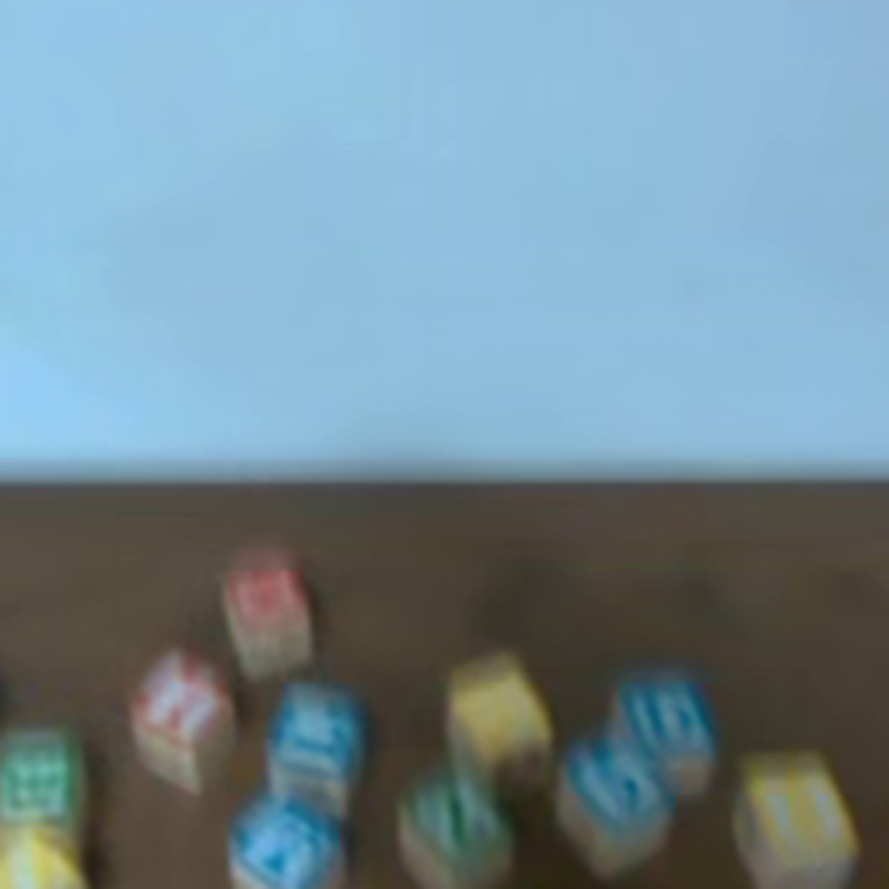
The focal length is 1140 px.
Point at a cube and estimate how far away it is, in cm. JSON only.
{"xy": [796, 824], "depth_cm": 40.4}
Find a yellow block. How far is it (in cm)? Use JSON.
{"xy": [498, 715], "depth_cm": 44.3}
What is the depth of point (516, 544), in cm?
55.9
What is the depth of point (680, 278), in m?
0.519
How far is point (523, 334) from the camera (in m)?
0.539
